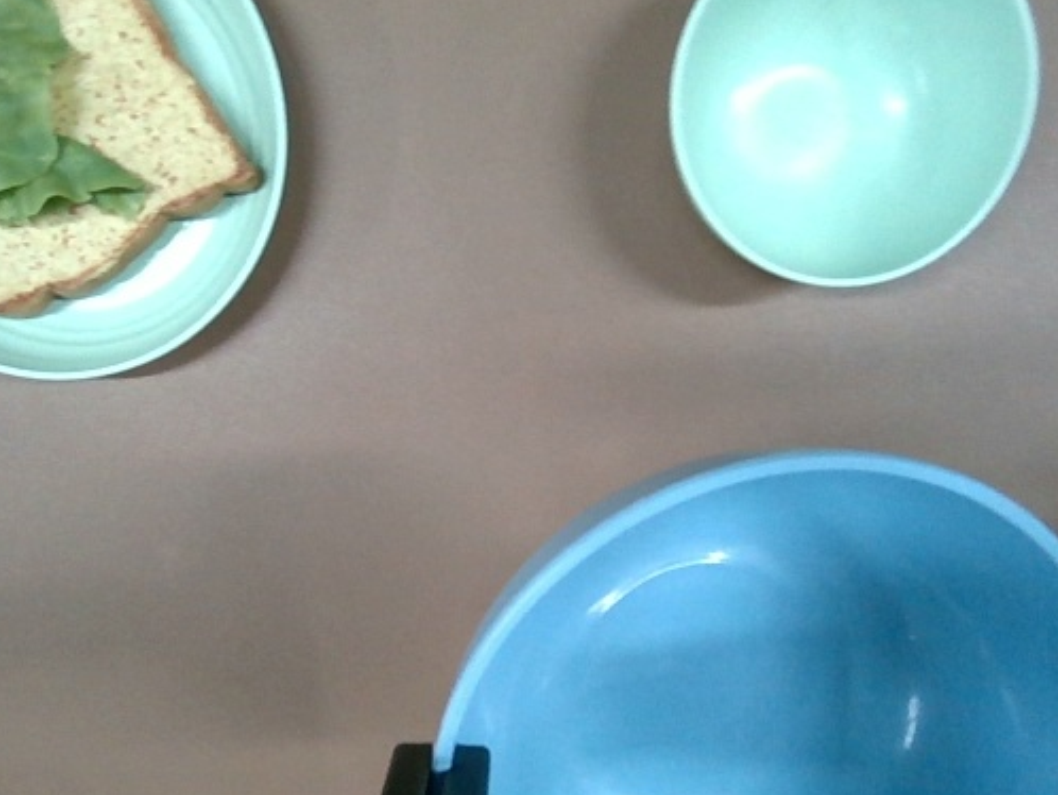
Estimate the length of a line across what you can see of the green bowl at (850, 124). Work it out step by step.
True span ≈ 13.2 cm
Opposite edges: (672, 139), (1029, 139)
Span in the image = 1029 - 672 = 357 px
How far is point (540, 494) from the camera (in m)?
0.385
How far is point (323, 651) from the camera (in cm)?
39.8
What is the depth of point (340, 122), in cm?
35.1
